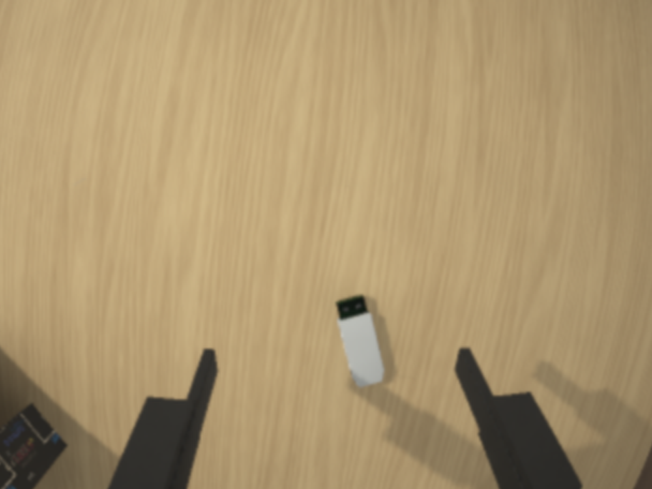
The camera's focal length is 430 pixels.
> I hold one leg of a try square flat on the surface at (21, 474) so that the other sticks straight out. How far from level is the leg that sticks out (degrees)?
0
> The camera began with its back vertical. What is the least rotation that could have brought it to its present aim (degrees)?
81
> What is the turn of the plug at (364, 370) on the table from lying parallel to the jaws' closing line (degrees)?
75
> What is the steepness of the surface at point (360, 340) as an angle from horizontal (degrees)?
0
